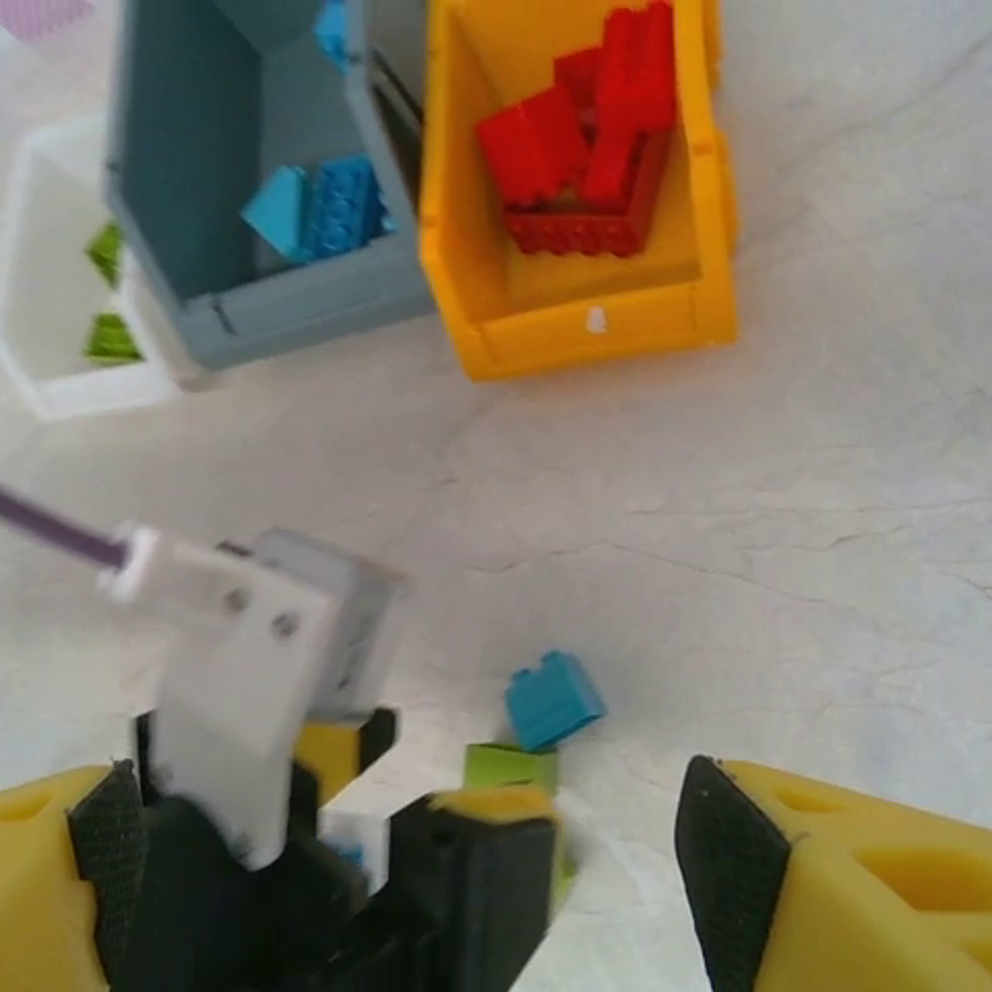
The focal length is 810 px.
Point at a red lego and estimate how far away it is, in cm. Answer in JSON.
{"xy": [536, 149], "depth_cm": 36.2}
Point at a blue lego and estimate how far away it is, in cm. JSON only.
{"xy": [554, 701], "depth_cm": 32.8}
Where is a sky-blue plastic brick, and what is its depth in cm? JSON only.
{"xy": [348, 205], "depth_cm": 44.4}
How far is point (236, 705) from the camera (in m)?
0.20
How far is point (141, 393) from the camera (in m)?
0.47
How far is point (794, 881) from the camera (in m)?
0.07
